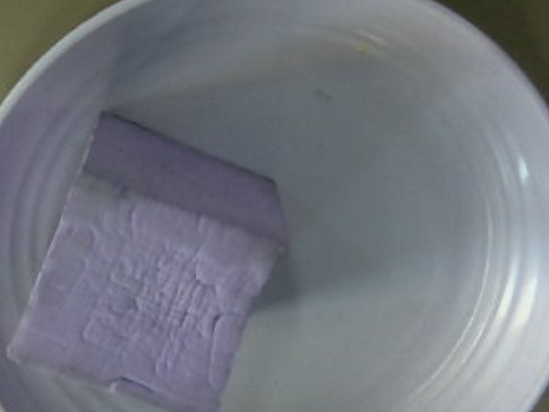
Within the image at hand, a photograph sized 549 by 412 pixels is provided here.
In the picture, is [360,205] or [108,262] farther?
[360,205]

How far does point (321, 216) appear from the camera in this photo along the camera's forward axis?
0.874 feet

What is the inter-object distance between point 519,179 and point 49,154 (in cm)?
15.0

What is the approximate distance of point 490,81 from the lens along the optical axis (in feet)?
0.785

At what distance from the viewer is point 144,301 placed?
20.9cm

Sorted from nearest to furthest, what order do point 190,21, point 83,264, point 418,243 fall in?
1. point 83,264
2. point 190,21
3. point 418,243

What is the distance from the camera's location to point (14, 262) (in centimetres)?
25.1

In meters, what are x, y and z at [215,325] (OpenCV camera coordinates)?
(-0.016, 0.032, 0.212)

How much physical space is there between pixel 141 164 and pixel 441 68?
0.096 m

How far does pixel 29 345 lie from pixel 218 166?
0.081 metres

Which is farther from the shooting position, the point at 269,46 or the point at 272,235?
the point at 269,46

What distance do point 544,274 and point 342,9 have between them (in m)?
0.112

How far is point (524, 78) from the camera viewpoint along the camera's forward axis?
0.233 m

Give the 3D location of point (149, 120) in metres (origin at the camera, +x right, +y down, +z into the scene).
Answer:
(-0.040, -0.027, 0.247)

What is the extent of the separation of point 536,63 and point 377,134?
0.181 feet

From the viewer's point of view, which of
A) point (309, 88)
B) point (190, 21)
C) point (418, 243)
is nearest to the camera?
point (190, 21)

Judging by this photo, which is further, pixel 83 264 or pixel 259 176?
pixel 259 176

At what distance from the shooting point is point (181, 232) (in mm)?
203

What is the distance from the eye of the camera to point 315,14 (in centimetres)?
23.2

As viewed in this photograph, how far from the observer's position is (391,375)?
0.290m

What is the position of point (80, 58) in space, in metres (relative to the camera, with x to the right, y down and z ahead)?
(-0.056, -0.043, 0.222)

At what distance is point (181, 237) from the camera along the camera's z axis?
0.667 feet

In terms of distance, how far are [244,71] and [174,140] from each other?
3.2cm
